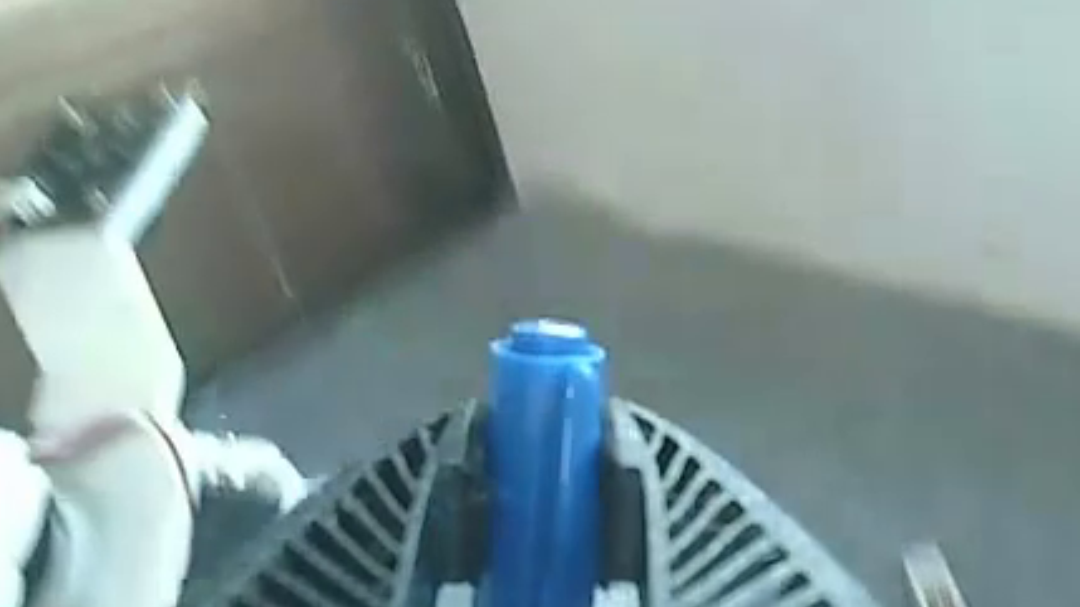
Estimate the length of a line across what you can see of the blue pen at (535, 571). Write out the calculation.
Actual span ≈ 1.3 cm
Endpoints: (487, 568), (605, 577)
Span in pixels = sqrt((605 - 487)^2 + (577 - 568)^2) = 118 px
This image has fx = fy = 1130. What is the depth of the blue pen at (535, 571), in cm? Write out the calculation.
Distance = focal length * actual span / span in pixels = 1130 * 1.3 / 118 = 12.4 cm
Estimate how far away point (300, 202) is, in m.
0.821
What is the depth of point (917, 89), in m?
0.625
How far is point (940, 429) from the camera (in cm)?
54.7
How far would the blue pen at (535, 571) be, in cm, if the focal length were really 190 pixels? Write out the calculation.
Distance = focal length * actual span / span in pixels = 190 * 1.3 / 118 = 2.1 cm
